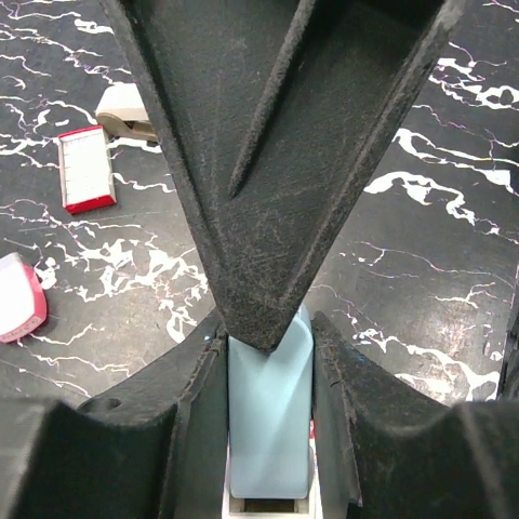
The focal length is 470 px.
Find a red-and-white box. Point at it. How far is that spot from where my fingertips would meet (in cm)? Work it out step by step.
Where the fingertips would meet: at (270, 319), depth ≈ 14.9 cm
Red-and-white box: at (87, 183), depth ≈ 36.0 cm
Ahead = object depth - fingertip depth = 36.0 - 14.9 = 21.1 cm
Right of the fingertips ≈ -14.5 cm
Down from the fingertips ≈ -8.0 cm
Total distance = √(ahead² + right² + down²) = √(21.1² + (-14.5)² + (-8.0)²) = 26.8 cm
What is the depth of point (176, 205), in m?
0.356
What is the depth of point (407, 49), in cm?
8.5
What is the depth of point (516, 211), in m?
0.335
